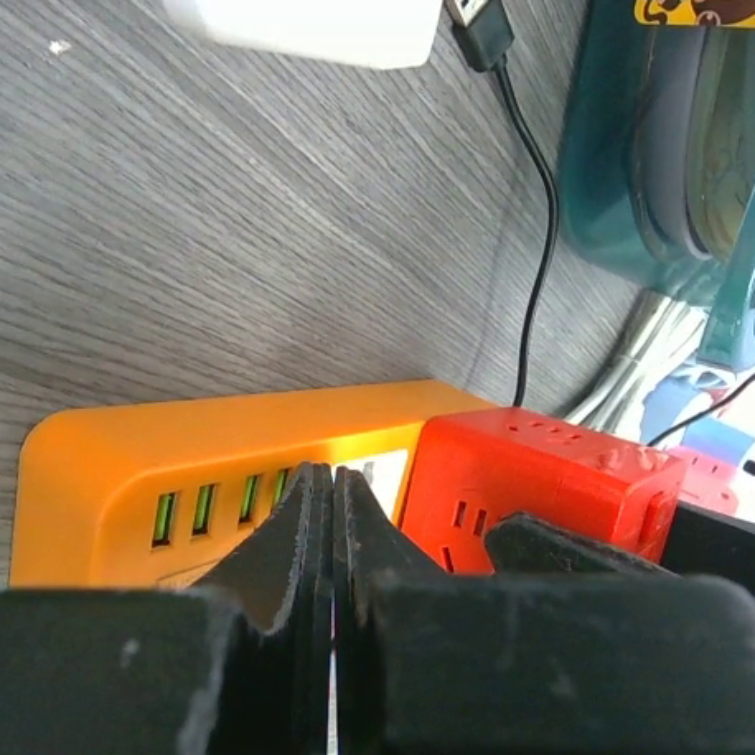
Prompt: Facing the camera, which way do I nudge the orange socket strip at x=195, y=468 so it gets nearer the red plug at x=539, y=477, my right or left?
1. left
2. right
Response: 1

Prompt: If the arm carries something sideways from the red plug at x=539, y=477 to the orange socket strip at x=195, y=468, which direction does it move across the picture, right or left?
1. left
2. right
Response: 1

